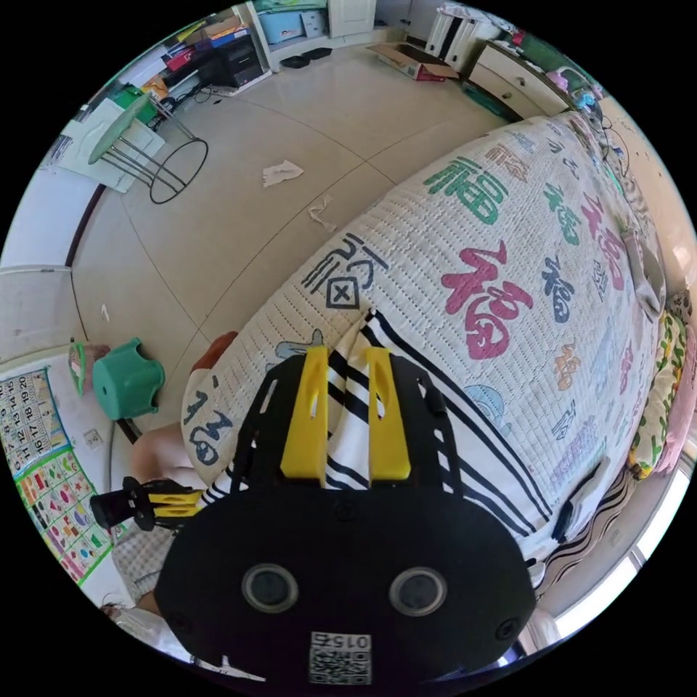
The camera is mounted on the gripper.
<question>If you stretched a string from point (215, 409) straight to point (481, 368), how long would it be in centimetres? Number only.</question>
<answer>29.7</answer>
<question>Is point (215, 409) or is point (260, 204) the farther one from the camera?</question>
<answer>point (260, 204)</answer>
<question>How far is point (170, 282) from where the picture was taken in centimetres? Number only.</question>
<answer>65.2</answer>
